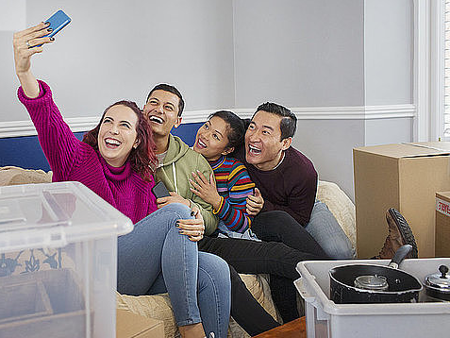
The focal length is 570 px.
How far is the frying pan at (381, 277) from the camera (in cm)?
110.6
